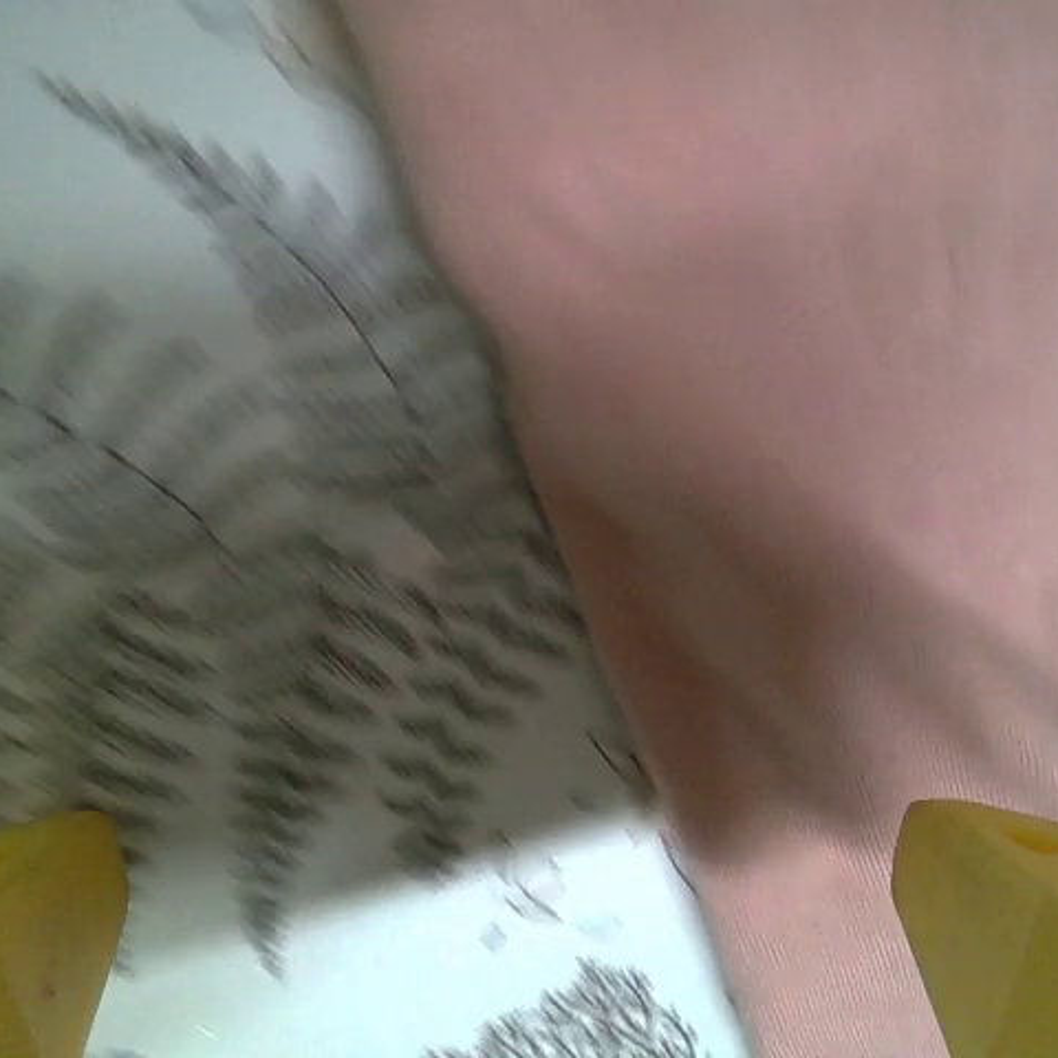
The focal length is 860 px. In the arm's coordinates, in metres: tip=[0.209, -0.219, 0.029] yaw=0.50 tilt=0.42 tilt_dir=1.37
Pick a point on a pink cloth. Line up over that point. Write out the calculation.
Pink cloth: pixel (827, 276)
Where the gripper would land: (476, 787)
Error right in the image ≈ 0.046 m
Error up in the image ≈ 0.063 m
Image right, in the arm's axes = (cos(yaw), sin(yaw)) = (cos(0.50), sin(0.50)) = (0.878, 0.479)
Image up, in the arm's axes = (-sin(yaw), cos(yaw)) = (-0.479, 0.878)
Move = error right × image right + error up × image up = 0.046 × (0.878, 0.479) + 0.063 × (-0.479, 0.878) = (0.010, 0.077) m
Target = tip + move = (0.209, -0.219) + (0.010, 0.077) = (0.219, -0.142) m
Distance to move = √(0.010² + 0.077²) = 0.078 m
Lined up to begin with (within 0.02 m)? 0.078 ≥ 0.02, so no
